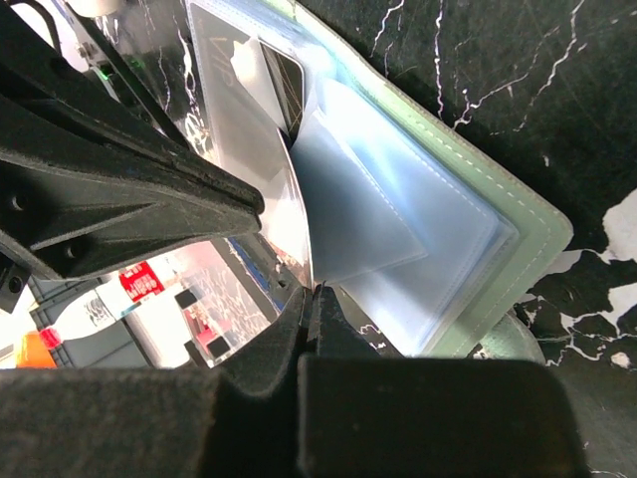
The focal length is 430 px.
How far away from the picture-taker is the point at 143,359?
7.245ft

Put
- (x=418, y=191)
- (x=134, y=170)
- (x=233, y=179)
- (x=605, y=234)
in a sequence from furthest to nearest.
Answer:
(x=233, y=179), (x=134, y=170), (x=418, y=191), (x=605, y=234)

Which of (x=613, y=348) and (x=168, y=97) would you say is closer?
(x=613, y=348)

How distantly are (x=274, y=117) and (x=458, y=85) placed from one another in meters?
0.073

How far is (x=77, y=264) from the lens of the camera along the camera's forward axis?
0.169m

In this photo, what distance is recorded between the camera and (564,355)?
0.112m

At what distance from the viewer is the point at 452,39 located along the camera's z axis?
9.4cm

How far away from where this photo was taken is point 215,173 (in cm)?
15.9

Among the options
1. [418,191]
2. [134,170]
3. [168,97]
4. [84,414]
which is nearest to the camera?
[84,414]

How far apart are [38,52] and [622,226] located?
164mm

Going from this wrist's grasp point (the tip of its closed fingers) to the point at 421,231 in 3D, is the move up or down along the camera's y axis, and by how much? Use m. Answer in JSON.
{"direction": "up", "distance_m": 0.021}

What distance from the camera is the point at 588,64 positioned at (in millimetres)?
74

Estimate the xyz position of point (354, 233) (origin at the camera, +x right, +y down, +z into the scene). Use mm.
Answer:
(13, -2, 153)

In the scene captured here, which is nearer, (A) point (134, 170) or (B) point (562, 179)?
(B) point (562, 179)

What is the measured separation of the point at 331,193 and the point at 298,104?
0.032 meters

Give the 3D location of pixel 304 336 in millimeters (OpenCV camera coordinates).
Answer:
(-3, 22, 99)

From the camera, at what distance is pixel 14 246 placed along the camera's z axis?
0.147m

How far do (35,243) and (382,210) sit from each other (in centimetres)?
11.8

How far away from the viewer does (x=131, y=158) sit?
142 mm

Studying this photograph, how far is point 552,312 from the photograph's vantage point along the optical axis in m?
0.108

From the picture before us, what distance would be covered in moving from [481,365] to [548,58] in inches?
2.78

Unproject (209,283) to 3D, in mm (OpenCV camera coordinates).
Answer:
(-138, 56, 555)

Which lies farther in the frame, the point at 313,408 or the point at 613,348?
the point at 613,348

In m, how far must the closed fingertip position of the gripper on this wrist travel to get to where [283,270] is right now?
0.125

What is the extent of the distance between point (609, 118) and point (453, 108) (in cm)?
3.5

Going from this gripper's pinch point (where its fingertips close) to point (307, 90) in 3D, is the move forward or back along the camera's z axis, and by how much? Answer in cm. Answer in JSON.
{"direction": "back", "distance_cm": 1.8}

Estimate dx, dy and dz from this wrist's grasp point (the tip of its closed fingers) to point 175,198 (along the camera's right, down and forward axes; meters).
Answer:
(-0.048, -0.033, 0.003)
